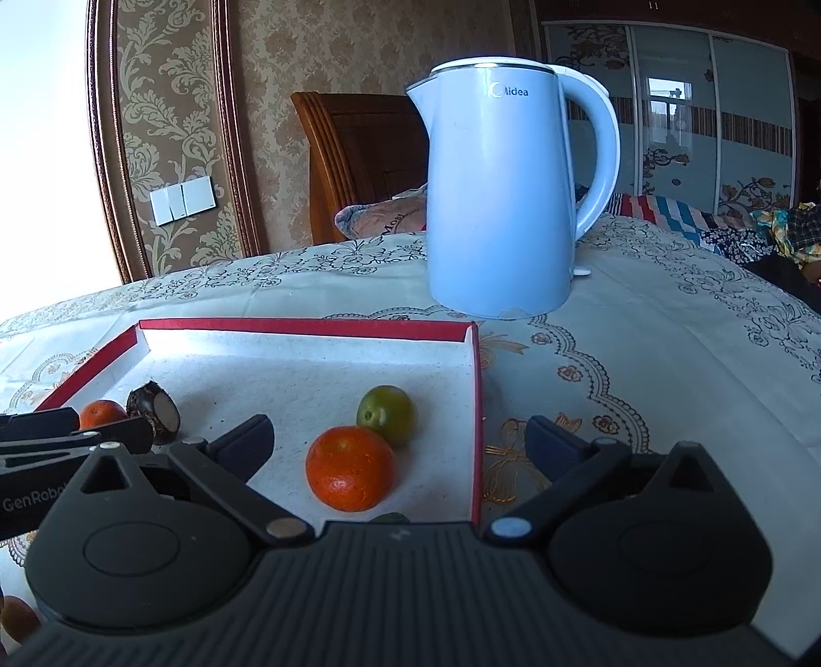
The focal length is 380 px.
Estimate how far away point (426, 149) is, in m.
1.465
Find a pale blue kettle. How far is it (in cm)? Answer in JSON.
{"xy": [506, 226], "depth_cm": 31.2}
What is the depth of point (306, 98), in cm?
103.9
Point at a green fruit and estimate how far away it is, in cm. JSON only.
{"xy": [386, 411], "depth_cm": 19.5}
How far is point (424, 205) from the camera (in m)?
1.136
